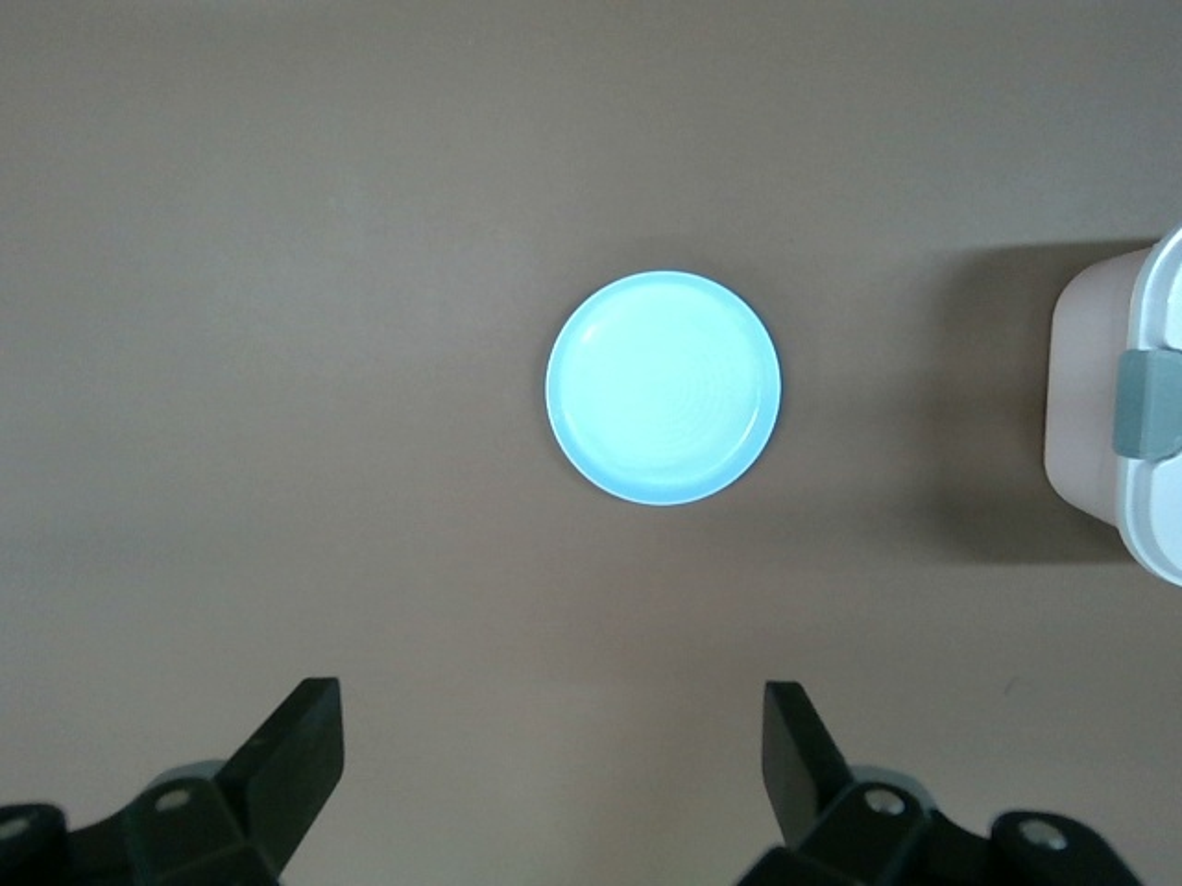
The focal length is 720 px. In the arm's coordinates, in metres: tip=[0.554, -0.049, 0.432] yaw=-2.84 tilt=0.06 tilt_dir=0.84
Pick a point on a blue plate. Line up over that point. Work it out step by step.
Blue plate: pixel (662, 373)
Spot straight below the gripper: (611, 464)
Gap right in the picture ≈ 0.042 m
Gap up in the picture ≈ 0.073 m
Picture right, in the arm's axes = (cos(yaw), sin(yaw)) = (cos(-2.84), sin(-2.84)) = (-0.955, -0.297)
Picture up, in the arm's axes = (-sin(yaw), cos(yaw)) = (0.297, -0.955)
Move = gap right × picture right + gap up × picture up = 0.042 × (-0.955, -0.297) + 0.073 × (0.297, -0.955) = (-0.018, -0.082) m
New position = tip + move = (0.554, -0.049) + (-0.018, -0.082) = (0.536, -0.131) m
Distance to move = √((-0.018)² + (-0.082)²) = 0.084 m
Lined up to begin with (within 0.02 m)? 0.084 ≥ 0.02, so no
